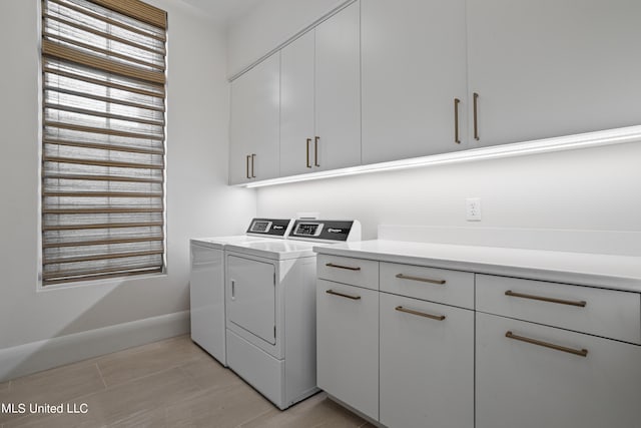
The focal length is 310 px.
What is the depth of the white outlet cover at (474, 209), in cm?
171.8
